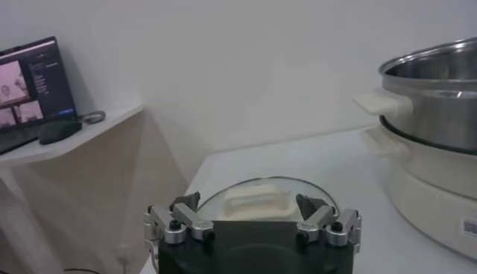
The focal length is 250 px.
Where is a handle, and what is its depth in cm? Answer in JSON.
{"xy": [381, 103], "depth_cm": 28.8}
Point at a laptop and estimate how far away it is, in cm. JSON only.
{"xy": [37, 102], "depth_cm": 81.1}
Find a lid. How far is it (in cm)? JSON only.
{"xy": [258, 199], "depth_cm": 42.2}
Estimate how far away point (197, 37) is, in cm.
70.8
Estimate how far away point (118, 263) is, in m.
1.109
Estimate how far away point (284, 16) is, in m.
0.652
